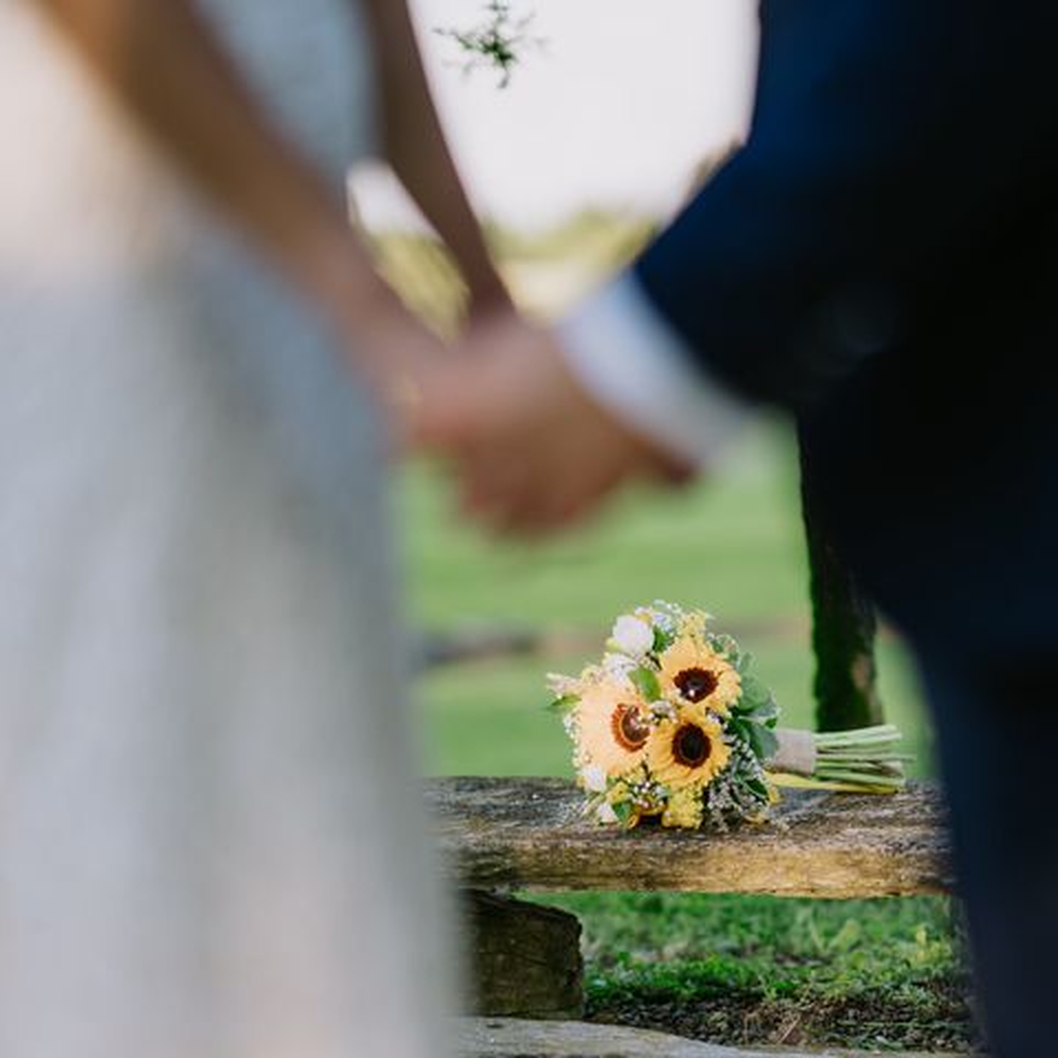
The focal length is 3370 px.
How far away from the viewer does the white shirt cuff at pixel (649, 373) sit?
Answer: approximately 1.83 meters
The length of the bouquet at pixel (699, 730) is what?
Answer: approximately 0.35 meters
Measure the white shirt cuff at pixel (649, 373) for me, longest side.
Answer: approximately 0.11 meters
